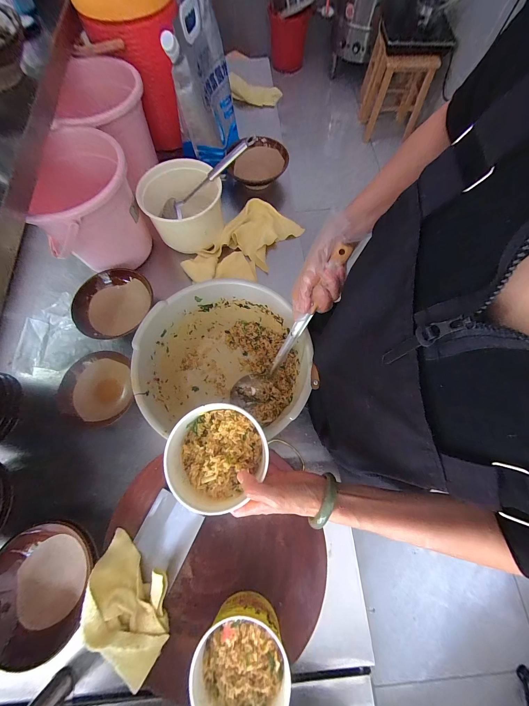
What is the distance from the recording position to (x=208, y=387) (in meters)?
0.589

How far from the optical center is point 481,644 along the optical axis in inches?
45.76

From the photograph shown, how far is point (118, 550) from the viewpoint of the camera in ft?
1.483

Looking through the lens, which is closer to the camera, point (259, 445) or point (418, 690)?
point (259, 445)

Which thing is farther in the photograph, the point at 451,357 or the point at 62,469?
the point at 62,469

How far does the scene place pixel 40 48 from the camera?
0.612 metres

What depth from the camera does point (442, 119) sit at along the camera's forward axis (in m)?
0.332

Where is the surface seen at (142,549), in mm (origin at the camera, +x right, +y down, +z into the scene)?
(-219, 350, 461)

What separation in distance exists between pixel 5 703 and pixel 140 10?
139.8 cm

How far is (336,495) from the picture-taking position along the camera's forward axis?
323 millimetres

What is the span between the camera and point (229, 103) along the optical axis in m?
0.757

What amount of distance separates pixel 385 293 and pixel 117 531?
1.931 feet

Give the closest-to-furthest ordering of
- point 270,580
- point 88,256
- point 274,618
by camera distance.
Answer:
point 274,618 < point 270,580 < point 88,256

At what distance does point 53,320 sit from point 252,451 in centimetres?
63.9

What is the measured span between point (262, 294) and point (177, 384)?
0.882ft

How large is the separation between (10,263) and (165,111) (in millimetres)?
598

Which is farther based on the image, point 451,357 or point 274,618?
point 274,618

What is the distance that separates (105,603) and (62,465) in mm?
282

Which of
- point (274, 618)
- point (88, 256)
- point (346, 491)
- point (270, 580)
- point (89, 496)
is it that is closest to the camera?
point (346, 491)

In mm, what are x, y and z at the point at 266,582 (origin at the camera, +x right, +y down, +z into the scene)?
(3, 404, 453)

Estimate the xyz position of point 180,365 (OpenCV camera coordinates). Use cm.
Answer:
(-19.1, 2.7, 58.6)

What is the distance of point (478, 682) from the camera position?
43.56 inches

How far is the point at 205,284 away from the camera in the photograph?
1.672ft
